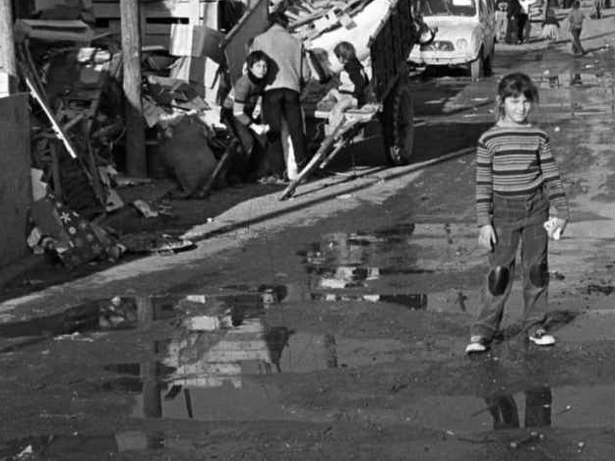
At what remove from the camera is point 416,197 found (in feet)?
52.3

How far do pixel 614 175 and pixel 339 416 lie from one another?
32.3 feet

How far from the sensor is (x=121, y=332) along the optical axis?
9.80 m

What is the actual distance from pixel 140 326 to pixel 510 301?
2.40 m

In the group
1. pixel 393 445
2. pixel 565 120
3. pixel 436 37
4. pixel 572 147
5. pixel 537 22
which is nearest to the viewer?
pixel 393 445

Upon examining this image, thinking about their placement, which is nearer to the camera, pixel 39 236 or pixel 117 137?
pixel 39 236

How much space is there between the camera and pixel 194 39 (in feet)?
61.6

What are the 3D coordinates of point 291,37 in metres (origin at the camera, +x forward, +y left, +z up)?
(16.76, 0.17, 2.07)

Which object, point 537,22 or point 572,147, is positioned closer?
point 572,147

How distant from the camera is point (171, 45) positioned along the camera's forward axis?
20.5m

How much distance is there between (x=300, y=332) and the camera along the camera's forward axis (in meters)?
9.55

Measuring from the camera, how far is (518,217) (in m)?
8.78

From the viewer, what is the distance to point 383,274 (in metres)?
11.5

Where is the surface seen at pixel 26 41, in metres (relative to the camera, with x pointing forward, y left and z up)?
(16.06, 2.89, 1.94)

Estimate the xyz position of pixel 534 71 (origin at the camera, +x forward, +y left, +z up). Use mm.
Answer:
(35090, -5123, 3594)

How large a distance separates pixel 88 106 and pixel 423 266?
5.92m

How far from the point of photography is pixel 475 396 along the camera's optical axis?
7.75m

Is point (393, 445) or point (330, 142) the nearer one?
point (393, 445)

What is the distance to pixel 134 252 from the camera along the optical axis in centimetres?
1283

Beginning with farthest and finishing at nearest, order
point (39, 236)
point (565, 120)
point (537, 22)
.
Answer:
point (537, 22), point (565, 120), point (39, 236)

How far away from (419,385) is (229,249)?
522 centimetres

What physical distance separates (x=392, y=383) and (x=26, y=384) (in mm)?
2001

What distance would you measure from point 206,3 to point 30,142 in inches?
337
